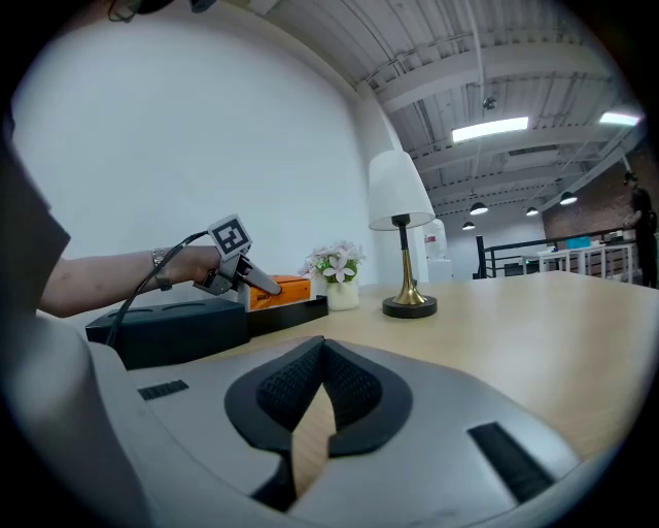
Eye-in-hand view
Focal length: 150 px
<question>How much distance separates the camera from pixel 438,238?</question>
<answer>139.9 centimeters from the camera.</answer>
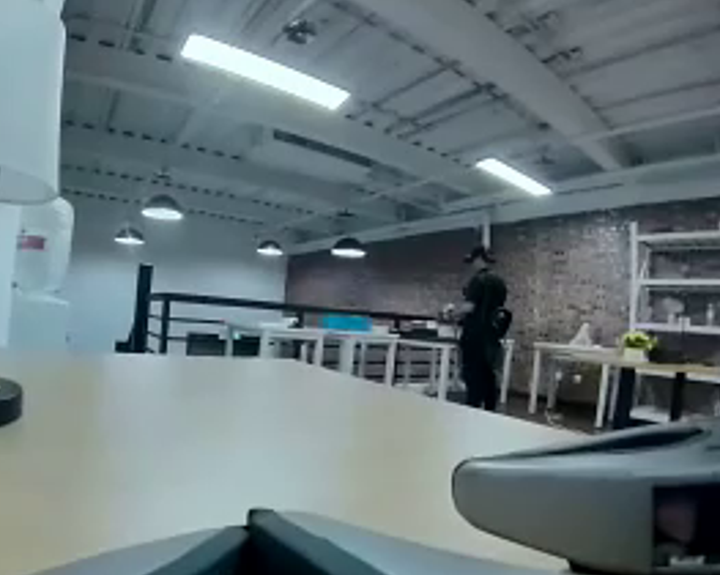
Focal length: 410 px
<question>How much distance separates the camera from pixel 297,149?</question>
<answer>446.6 centimeters from the camera.</answer>
